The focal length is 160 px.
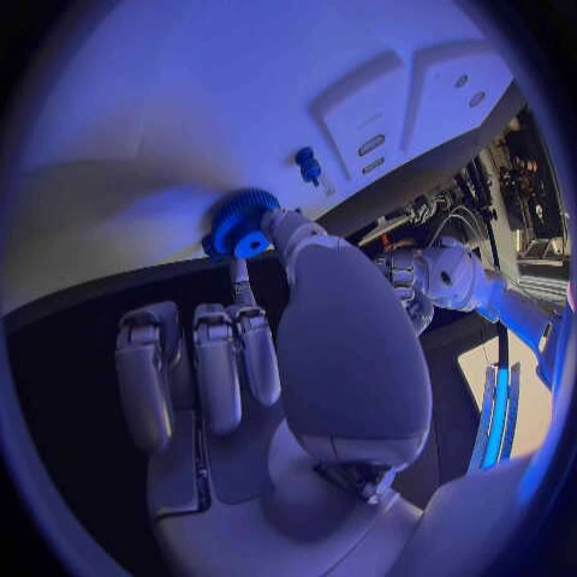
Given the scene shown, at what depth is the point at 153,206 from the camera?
7.4 cm

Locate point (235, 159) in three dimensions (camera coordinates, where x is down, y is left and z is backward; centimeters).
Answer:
(-6.0, 2.8, -8.0)

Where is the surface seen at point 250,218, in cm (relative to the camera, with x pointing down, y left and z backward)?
(-4.4, 2.6, -11.9)

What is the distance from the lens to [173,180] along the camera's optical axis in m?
0.069

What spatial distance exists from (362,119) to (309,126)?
0.107 ft

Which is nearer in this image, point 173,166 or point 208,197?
point 173,166

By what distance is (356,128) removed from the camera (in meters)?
0.075

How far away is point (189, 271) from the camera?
0.666 ft

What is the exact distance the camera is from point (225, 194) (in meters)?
0.103

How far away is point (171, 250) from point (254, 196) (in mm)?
89

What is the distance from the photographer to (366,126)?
0.075 m

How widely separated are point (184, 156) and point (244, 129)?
1.25 inches

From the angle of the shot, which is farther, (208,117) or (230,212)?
(230,212)

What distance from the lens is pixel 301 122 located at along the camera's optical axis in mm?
72

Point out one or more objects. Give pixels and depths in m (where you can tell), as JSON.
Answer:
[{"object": "board", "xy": [180, 108]}, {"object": "gear", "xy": [239, 224], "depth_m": 0.120}]

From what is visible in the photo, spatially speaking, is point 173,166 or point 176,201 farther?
point 176,201

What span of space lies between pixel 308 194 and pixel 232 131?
0.359ft

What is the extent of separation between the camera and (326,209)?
22.5 centimetres
